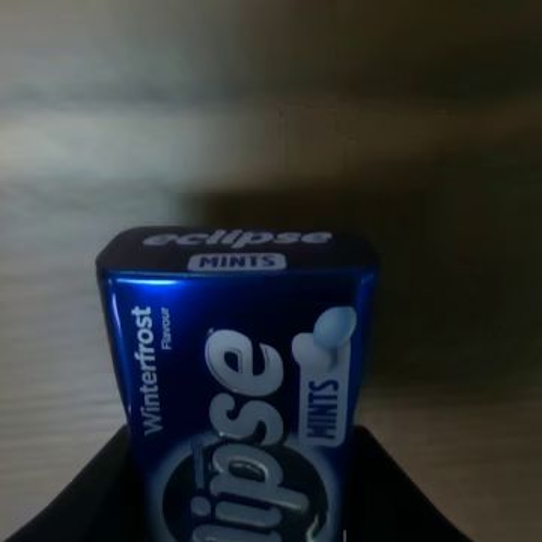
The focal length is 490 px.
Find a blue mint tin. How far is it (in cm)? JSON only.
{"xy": [237, 306], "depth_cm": 6.5}
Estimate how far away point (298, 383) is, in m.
0.07
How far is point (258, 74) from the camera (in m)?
0.10
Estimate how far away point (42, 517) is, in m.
0.06
